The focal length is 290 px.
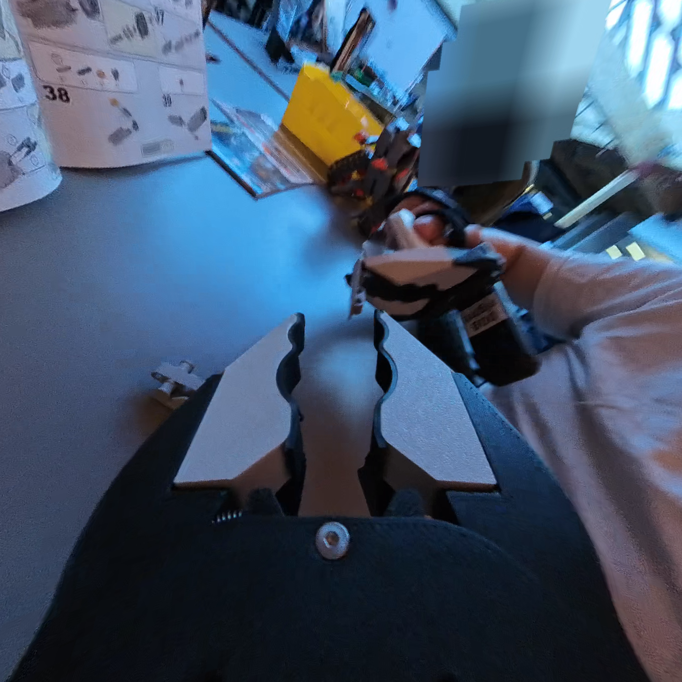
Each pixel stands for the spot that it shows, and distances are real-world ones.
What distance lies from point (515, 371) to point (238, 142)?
44.1 centimetres

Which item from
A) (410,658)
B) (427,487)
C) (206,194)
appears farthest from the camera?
(206,194)

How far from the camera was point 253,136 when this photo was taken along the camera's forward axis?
44.0 centimetres

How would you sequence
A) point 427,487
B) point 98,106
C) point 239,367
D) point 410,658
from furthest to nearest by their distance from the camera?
point 98,106 > point 239,367 > point 427,487 > point 410,658

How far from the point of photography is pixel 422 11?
2.79 metres

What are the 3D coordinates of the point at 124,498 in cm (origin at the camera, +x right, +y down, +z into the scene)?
(-4.6, 3.3, 6.0)

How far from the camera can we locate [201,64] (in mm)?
286

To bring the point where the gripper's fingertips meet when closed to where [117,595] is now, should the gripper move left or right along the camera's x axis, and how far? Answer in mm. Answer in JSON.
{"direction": "left", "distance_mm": 34}

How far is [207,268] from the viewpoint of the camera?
240mm

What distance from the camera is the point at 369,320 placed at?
1.190ft

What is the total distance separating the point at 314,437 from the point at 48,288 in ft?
0.60

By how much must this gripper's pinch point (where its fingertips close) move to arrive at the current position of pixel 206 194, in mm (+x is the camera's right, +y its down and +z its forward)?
(-138, -135, 141)

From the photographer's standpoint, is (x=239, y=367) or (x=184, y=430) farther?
(x=239, y=367)

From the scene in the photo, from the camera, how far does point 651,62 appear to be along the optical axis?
4384mm

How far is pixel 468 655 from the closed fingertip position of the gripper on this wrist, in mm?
129

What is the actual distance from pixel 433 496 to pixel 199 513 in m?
0.05

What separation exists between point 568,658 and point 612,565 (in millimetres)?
326

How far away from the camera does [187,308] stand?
20.7 centimetres

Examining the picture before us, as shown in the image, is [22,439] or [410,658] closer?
[410,658]

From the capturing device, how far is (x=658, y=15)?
4.17 m

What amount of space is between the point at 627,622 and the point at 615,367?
0.23 m

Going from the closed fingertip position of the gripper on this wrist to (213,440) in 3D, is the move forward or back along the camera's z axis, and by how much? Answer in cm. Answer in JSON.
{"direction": "back", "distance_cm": 8.0}

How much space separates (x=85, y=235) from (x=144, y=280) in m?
0.04

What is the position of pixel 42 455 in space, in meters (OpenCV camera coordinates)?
(-0.129, 0.049, 0.123)

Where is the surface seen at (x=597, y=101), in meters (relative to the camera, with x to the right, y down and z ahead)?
(3.988, -3.734, 4.452)

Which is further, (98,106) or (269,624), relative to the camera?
(98,106)

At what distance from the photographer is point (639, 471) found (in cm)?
25.0
